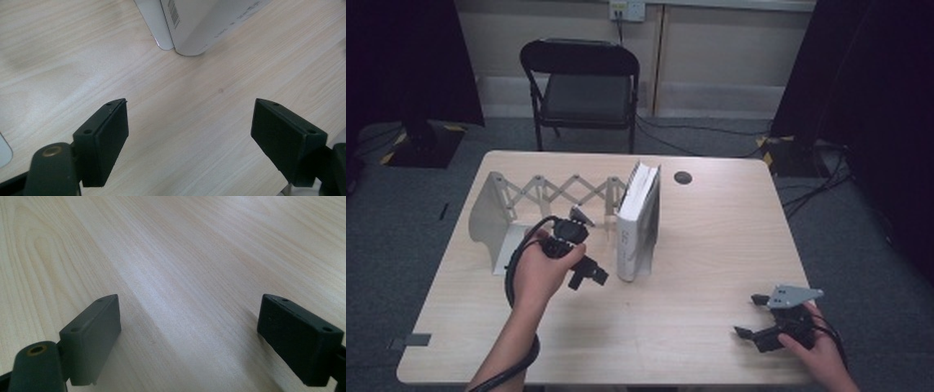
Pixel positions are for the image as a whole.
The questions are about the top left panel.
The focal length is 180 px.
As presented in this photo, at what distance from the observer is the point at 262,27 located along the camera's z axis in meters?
0.229

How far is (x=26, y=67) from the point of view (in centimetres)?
16.1

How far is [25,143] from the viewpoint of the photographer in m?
0.158

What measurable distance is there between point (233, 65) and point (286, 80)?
82 mm

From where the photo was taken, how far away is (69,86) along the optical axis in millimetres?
170

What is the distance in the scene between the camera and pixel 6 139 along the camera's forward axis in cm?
15.5

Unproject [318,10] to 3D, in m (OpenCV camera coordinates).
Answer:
(0.210, -0.126, 0.255)

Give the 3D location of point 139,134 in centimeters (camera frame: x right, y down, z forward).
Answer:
(-3.5, 3.8, 18.4)

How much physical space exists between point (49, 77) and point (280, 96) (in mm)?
266

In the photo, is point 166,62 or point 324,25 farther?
point 324,25

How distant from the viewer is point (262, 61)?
0.227m

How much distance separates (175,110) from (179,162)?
0.185 ft

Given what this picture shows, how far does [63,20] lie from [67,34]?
1.4 cm

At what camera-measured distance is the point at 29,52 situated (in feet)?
0.533

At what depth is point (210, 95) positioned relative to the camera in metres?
0.206

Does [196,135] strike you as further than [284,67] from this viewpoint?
No

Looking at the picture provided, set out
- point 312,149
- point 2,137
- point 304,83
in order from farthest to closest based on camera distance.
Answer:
point 304,83 > point 2,137 > point 312,149
